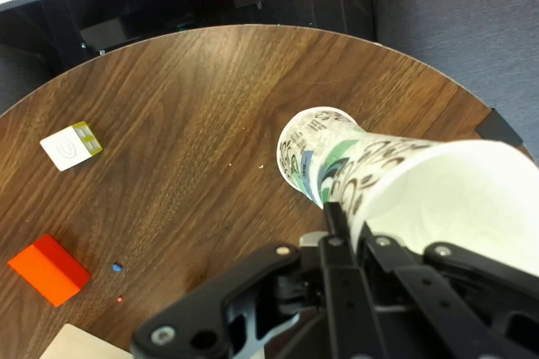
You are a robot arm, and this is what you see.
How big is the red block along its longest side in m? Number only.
0.060

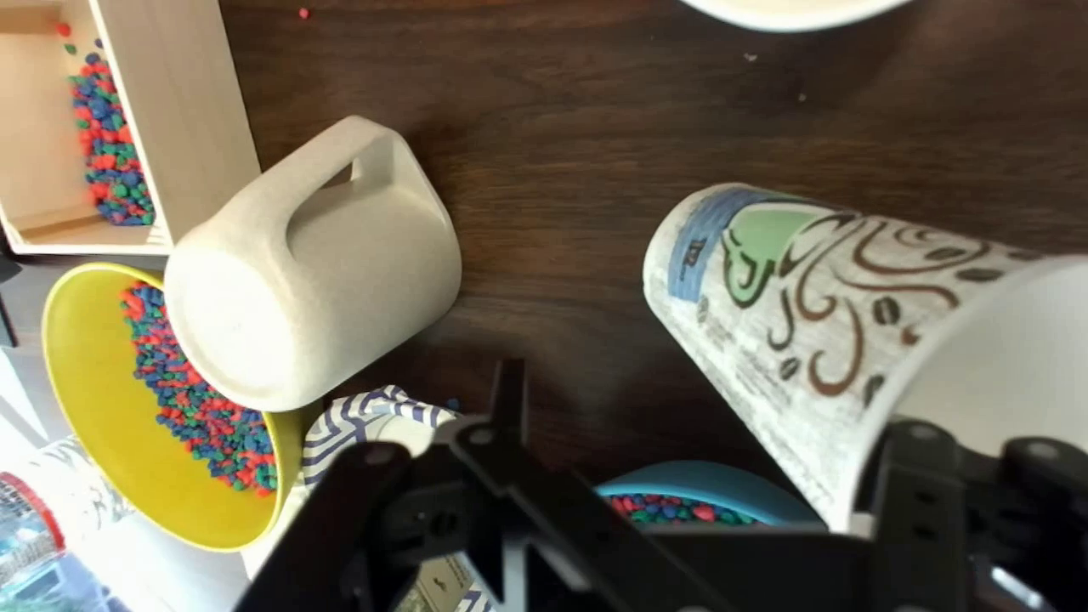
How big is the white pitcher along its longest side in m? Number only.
0.123

